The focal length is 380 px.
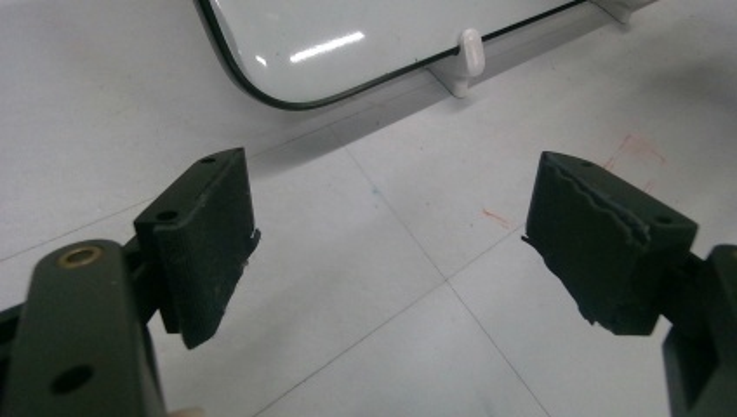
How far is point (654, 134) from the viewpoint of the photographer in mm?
225

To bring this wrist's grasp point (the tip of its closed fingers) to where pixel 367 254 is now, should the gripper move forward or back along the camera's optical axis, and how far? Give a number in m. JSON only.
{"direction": "forward", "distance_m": 0.050}

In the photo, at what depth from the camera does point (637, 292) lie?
74 millimetres

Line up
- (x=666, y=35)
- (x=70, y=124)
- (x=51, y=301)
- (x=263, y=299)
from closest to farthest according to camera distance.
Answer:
(x=51, y=301) → (x=263, y=299) → (x=70, y=124) → (x=666, y=35)

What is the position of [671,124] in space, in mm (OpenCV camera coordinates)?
(188, -53, 232)

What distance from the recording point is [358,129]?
0.19 m

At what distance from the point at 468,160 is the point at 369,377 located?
113 mm

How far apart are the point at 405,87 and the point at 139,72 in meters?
0.14

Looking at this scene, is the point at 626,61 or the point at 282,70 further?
the point at 626,61

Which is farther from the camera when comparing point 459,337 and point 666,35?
point 666,35

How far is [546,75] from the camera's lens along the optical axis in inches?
9.20

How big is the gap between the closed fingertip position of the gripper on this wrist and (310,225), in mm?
60

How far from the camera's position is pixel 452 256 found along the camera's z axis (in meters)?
0.16

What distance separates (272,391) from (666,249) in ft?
0.39

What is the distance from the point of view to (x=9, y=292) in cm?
12.8

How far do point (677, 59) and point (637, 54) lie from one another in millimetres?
33

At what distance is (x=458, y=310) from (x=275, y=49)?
4.88 inches

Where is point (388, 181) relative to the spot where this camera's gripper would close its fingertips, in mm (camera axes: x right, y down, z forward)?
(4, -8, 69)

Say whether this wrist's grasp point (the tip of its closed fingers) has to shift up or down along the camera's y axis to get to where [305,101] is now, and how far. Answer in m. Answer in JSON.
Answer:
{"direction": "up", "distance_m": 0.039}

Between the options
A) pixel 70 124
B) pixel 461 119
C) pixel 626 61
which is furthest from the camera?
pixel 626 61

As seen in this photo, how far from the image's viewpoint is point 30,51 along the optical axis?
0.18 meters

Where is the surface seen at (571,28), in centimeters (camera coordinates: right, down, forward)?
(14.2, -12.7, 26.3)

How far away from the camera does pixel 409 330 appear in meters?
0.14

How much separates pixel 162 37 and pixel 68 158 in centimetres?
8.2

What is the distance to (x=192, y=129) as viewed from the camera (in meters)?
0.17

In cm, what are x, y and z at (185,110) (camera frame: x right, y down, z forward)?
(-8.7, -4.6, 17.7)

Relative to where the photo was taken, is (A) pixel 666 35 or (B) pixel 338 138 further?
(A) pixel 666 35
